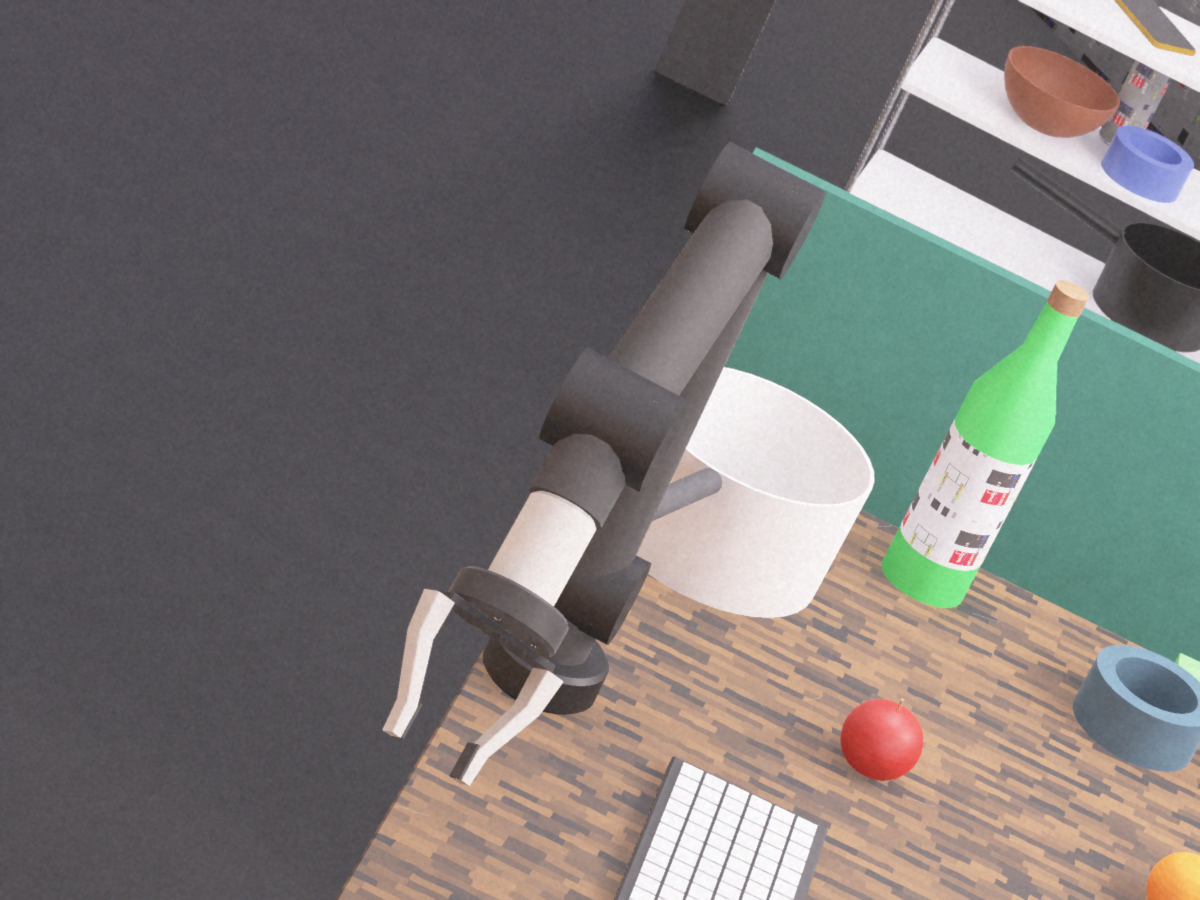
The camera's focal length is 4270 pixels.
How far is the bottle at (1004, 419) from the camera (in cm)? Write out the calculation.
Actual size ≈ 30.8 cm
Edge pixels: (913, 598), (1074, 284)
Size in the image = √((1074 - 913)² + (598 - 284)²) = 353 px
Depth = focal length · actual size / size in the image = 4270 · 30.8 / 353 = 372.6 cm
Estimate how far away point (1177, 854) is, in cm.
332.4
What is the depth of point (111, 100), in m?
5.856
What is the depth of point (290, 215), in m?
5.775
